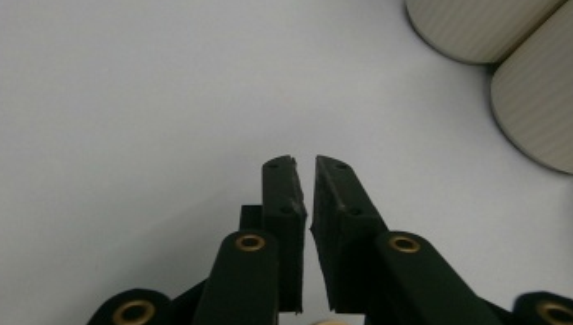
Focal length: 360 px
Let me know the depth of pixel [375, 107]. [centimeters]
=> 20.4 cm
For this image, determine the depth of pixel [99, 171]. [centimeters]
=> 15.1 cm
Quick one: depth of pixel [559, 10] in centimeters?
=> 19.1 cm
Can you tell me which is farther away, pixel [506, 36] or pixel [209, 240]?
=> pixel [506, 36]
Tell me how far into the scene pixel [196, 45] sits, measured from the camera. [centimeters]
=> 19.6 cm
